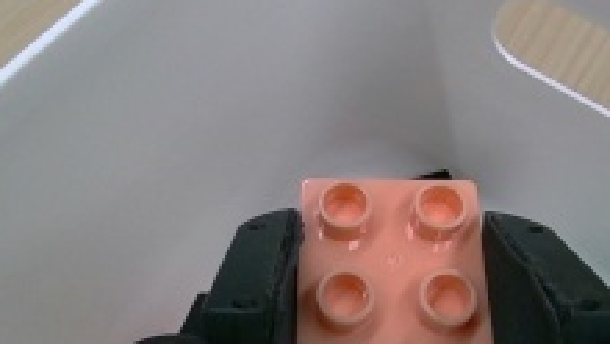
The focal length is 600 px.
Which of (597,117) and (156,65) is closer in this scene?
(156,65)

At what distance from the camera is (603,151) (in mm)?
183

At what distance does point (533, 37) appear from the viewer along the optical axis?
0.993 ft

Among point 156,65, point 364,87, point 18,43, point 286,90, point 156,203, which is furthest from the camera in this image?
point 18,43

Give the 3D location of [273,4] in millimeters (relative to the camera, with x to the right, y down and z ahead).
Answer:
(-8, -41, 156)

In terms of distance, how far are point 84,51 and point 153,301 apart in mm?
91

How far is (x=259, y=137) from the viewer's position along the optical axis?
18.5 centimetres

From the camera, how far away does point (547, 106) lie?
185 mm

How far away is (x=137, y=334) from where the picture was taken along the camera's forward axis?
0.601ft

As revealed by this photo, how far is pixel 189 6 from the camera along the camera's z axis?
0.434ft

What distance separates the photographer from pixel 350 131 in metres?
0.22

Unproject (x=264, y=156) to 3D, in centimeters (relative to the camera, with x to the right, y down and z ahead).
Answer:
(-1.2, -0.4, 19.4)

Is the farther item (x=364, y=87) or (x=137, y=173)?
(x=364, y=87)

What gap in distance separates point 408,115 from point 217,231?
0.264 ft

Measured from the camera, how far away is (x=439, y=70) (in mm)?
200

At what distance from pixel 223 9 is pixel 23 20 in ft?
0.68

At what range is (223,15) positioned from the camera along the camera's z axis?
0.14 m

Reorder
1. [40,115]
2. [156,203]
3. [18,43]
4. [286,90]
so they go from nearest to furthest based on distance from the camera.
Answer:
1. [40,115]
2. [156,203]
3. [286,90]
4. [18,43]

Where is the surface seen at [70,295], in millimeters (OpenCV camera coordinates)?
(-56, 30, 145)

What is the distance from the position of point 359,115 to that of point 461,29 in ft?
0.16

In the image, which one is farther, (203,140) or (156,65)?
(203,140)

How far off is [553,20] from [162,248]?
0.778ft

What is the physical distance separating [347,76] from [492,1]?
0.05 metres
